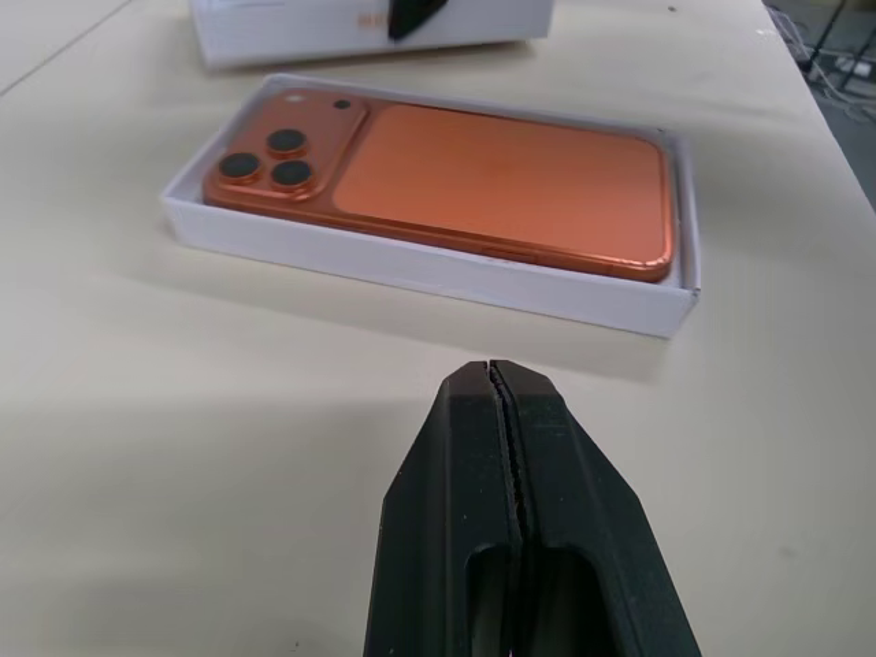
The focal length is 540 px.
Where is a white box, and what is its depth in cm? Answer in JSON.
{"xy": [652, 308], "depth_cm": 15.9}
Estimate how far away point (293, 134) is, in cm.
18.9
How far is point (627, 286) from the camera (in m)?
0.154
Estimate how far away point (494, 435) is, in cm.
6.9
